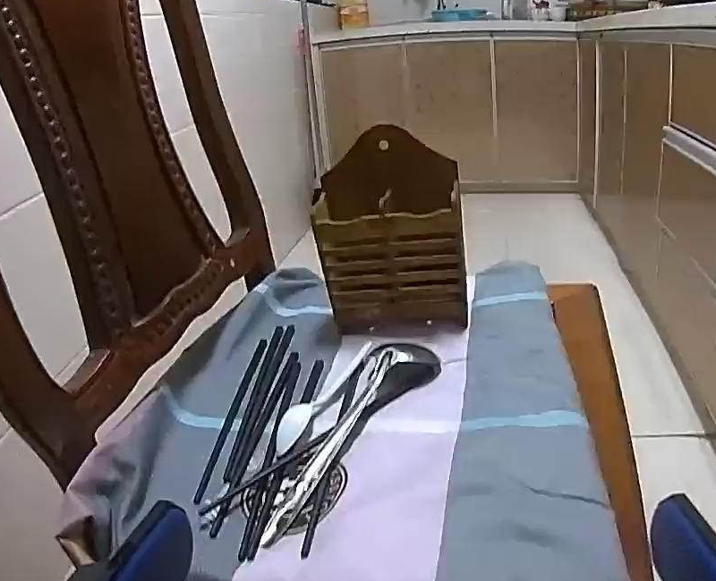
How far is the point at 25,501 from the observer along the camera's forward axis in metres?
0.737

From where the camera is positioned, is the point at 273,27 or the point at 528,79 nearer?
the point at 273,27

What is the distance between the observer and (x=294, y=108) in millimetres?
2129

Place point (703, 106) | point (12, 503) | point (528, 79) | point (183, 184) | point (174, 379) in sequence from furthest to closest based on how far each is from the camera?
point (528, 79), point (703, 106), point (12, 503), point (183, 184), point (174, 379)

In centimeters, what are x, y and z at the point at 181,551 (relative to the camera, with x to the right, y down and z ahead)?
(-3.6, 5.0, 9.6)

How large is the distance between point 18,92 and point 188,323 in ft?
0.894

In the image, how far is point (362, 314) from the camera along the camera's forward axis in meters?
0.552

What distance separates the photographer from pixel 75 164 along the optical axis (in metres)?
0.402

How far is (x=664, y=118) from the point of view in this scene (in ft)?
3.669

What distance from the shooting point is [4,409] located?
30.5cm

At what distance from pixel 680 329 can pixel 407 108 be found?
168.1 centimetres

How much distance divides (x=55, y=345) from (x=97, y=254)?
1.860ft

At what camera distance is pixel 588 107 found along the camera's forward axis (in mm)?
2021

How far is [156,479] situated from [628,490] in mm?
369

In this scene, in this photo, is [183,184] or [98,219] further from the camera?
[183,184]

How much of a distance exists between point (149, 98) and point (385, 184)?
25.9 centimetres

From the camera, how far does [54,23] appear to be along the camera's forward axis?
1.250 ft

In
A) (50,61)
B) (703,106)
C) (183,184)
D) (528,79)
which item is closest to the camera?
(50,61)

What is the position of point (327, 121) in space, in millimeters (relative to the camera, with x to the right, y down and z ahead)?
(-155, -788, 2480)

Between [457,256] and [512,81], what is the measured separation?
203.0cm

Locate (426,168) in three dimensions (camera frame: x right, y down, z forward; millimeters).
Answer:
(67, -124, 546)

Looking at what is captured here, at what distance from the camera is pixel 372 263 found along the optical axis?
0.529m
